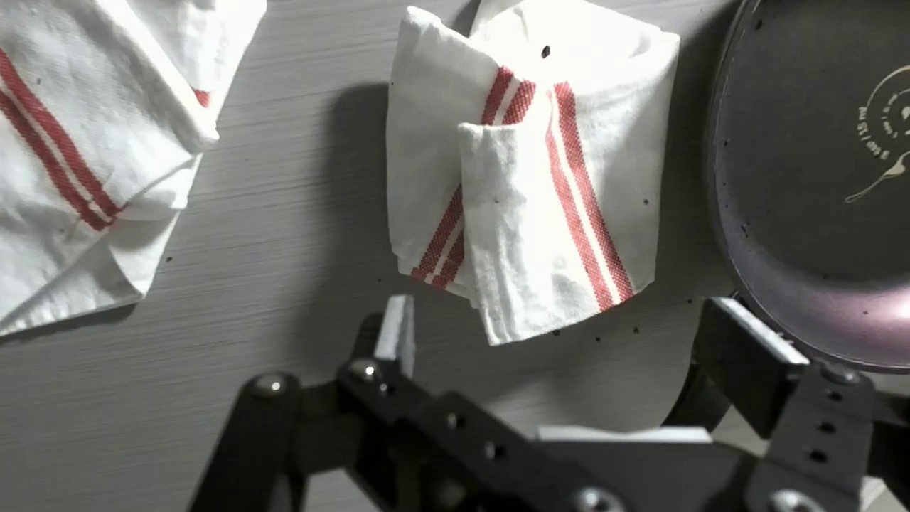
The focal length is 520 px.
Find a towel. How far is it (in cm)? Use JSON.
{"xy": [529, 102], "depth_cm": 26.4}
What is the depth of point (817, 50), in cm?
32.0
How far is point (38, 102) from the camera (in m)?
0.298
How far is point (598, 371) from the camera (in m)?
0.378
